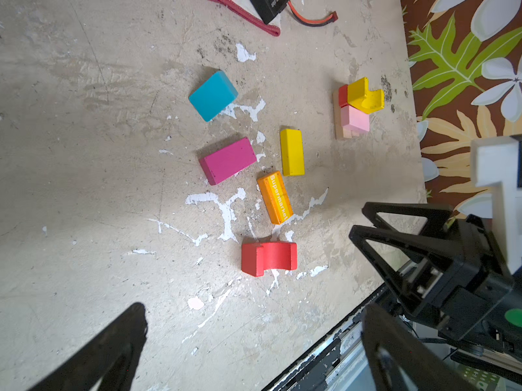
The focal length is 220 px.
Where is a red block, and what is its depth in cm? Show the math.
Location: (273, 254)
Opposite edges: (241, 260), (297, 257)
Span in pixels = sqrt((297 - 241)**2 + (260 - 257)**2) = 56 px
True span ~ 6.7 cm
Depth = focal length * true span / span in pixels = 220 * 6.7 / 56 = 26.3 cm
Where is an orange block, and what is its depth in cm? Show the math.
Location: (271, 183)
Opposite edges: (268, 175), (283, 221)
Span in pixels = sqrt((283 - 268)**2 + (221 - 175)**2) = 48 px
True span ~ 5.8 cm
Depth = focal length * true span / span in pixels = 220 * 5.8 / 48 = 26.6 cm
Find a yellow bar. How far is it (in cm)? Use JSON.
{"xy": [293, 166], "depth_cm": 29.3}
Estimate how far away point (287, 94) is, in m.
0.314
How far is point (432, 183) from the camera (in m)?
0.636
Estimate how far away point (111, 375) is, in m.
0.078
